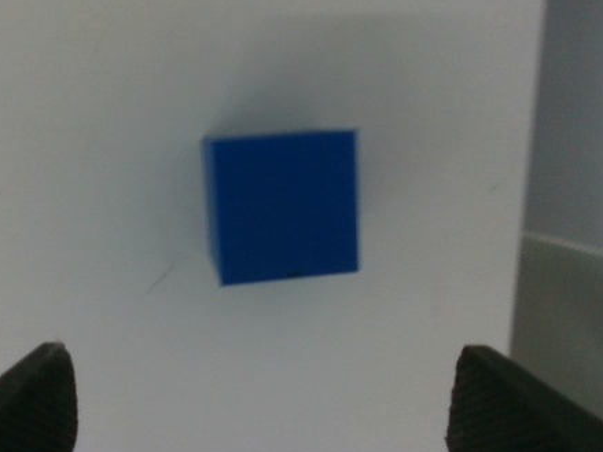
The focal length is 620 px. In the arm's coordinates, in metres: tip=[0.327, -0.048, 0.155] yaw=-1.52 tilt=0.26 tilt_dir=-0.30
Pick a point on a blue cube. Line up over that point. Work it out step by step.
Blue cube: at (282, 175)
Going straight down, the gripper lands at: (225, 277)
Offset right in the image ~ 0.020 m
Offset up in the image ~ 0.037 m
Image right, in the arm's axes = (cos(yaw), sin(yaw)) = (cos(-1.52), sin(-1.52)) = (0.051, -0.999)
Image up, in the arm's axes = (-sin(yaw), cos(yaw)) = (0.999, 0.051)
Move = offset right * image right + offset up * image up = 0.020 * (0.051, -0.999) + 0.037 * (0.999, 0.051) = (0.038, -0.018) m
Target = tip + move = (0.327, -0.048) + (0.038, -0.018) = (0.365, -0.066) m
Distance to move = sqrt(0.038**2 + (-0.018)**2) = 0.042 m
Lined up before the move (within 0.02 m)? 0.042 >= 0.02, so no
